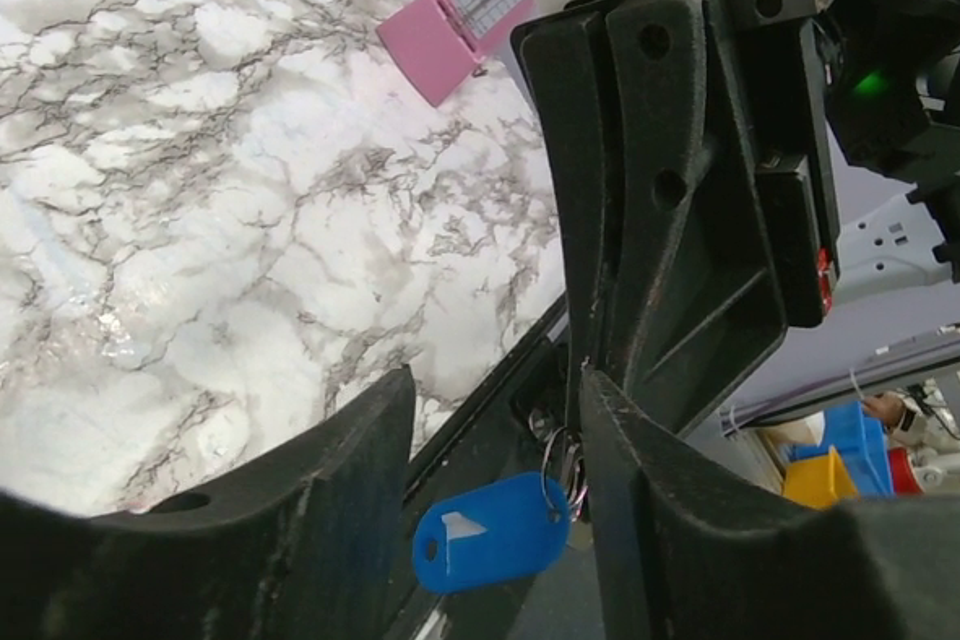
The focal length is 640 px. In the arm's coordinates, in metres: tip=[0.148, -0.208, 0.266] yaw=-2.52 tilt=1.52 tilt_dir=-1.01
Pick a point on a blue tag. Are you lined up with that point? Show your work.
Blue tag: at (496, 533)
Going straight down, the gripper lands at: (93, 562)
Gap right in the image ≈ 0.006 m
Gap up in the image ≈ -0.033 m (measured in the arm's xy plane; from this camera angle, the point appears above the landing spot)
Image right, in the arm's axes = (cos(yaw), sin(yaw)) = (cos(-2.52), sin(-2.52)) = (-0.813, -0.582)
Image up, in the arm's axes = (-sin(yaw), cos(yaw)) = (0.582, -0.813)
Move = gap right × image right + gap up × image up = 0.006 × (-0.813, -0.582) + (-0.033) × (0.582, -0.813) = (-0.024, 0.023) m
New position = tip + move = (0.148, -0.208) + (-0.024, 0.023) = (0.124, -0.185) m
Distance to move = √((-0.024)² + 0.023²) = 0.033 m
Lined up (within 0.02 m)? 0.033 ≥ 0.02, so no
